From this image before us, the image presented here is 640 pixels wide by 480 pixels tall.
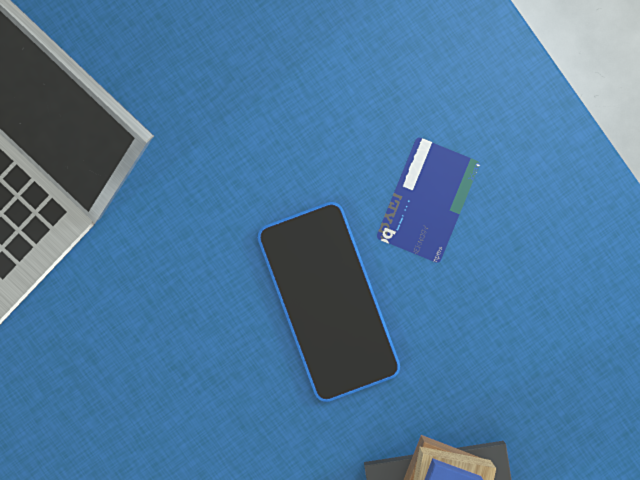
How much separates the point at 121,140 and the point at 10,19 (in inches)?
4.53

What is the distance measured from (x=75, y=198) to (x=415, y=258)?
0.27m

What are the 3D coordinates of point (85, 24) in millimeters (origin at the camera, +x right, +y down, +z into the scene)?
(-183, -169, 1721)

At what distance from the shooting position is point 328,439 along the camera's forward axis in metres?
1.72

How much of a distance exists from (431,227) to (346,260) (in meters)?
0.07

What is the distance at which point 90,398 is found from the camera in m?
1.72

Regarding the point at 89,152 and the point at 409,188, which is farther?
the point at 409,188

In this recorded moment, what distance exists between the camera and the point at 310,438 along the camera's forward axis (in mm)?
1724

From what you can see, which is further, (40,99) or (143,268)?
(143,268)

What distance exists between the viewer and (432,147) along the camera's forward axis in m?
1.72

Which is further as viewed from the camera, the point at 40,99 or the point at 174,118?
the point at 174,118

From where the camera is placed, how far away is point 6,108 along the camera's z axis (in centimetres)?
166.4

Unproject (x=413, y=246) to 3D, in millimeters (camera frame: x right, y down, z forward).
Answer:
(73, 5, 1722)

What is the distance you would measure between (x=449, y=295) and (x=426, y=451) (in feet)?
0.52

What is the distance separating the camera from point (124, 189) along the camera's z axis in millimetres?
1722

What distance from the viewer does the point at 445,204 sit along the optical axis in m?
1.72

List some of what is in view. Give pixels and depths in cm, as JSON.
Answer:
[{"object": "phone", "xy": [328, 301], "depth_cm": 171.5}]

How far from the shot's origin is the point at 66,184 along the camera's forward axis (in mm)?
1692
